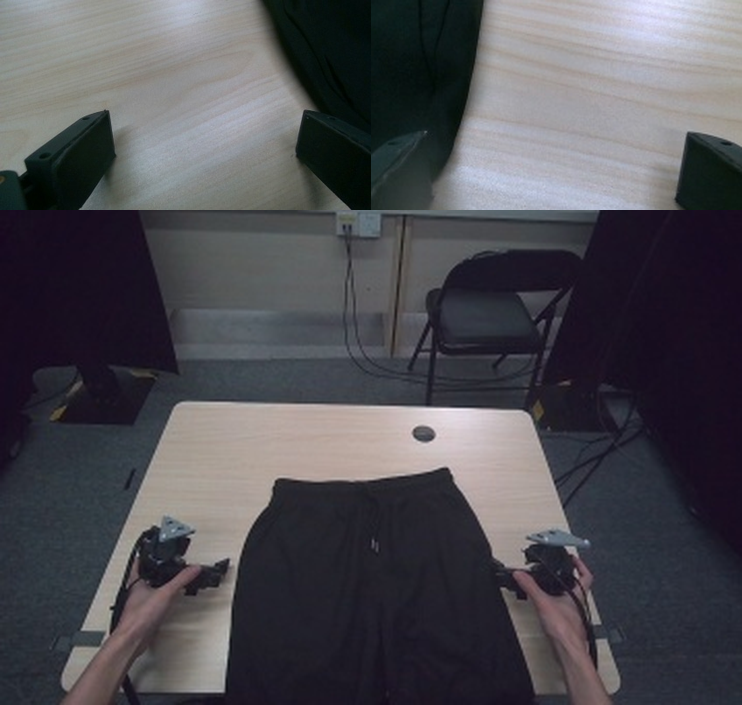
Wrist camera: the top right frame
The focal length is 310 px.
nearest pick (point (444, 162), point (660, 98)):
point (444, 162)
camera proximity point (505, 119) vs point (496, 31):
point (505, 119)
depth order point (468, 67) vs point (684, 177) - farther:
point (468, 67)
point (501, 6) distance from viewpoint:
14.8 centimetres
